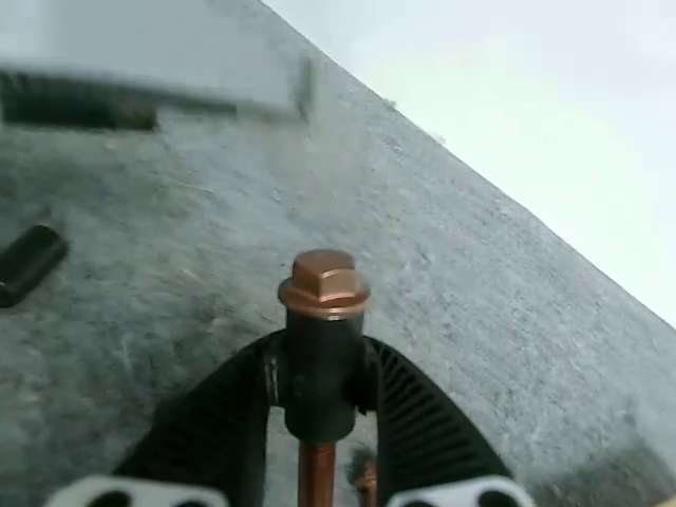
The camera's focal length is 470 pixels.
Query: Measure the straight-line distance from the surface at (83, 407) to the surface at (429, 130).
Result: 39 centimetres
Query: What depth would a depth sensor at the camera report for the surface at (378, 205)?
Result: 35 centimetres
Query: Looking at this photo, would you say the surface at (83, 407) is nearer to the camera than the surface at (429, 130)?
Result: yep
